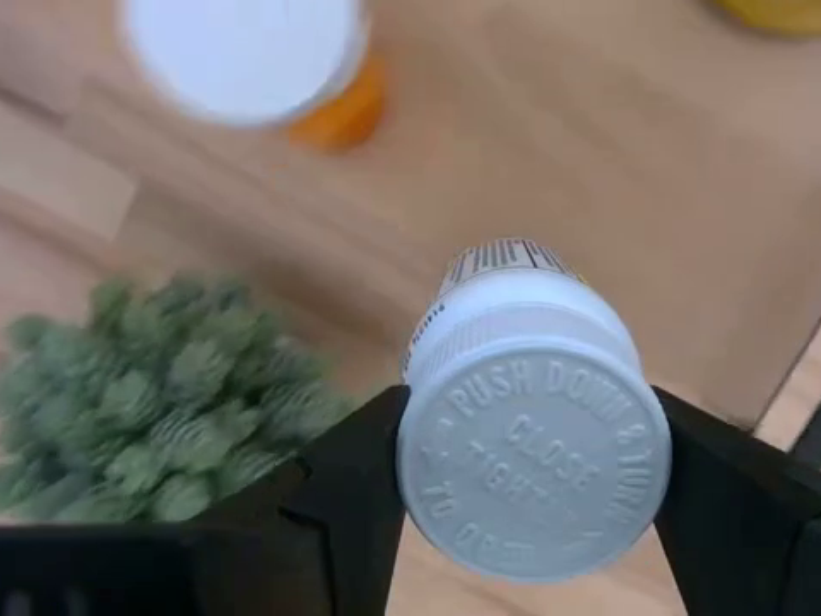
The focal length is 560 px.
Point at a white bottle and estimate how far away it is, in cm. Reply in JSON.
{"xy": [524, 411], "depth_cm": 8.4}
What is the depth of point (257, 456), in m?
0.222
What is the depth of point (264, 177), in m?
0.322
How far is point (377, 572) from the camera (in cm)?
7.9
